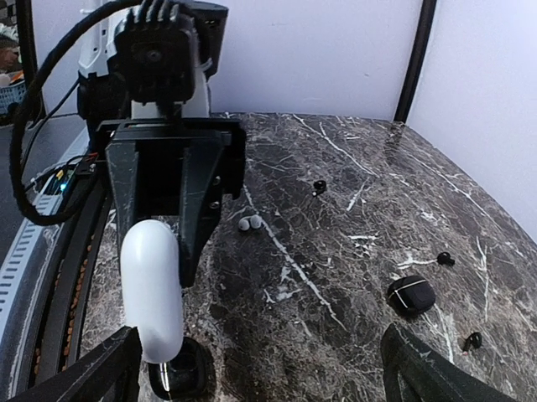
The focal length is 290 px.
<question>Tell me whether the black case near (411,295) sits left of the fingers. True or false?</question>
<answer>False.</answer>
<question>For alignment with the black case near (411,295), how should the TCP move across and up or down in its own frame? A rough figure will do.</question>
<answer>Right: 6 inches, then down: 4 inches.</answer>
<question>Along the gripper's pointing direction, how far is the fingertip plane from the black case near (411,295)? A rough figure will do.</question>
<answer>About 5 inches.</answer>
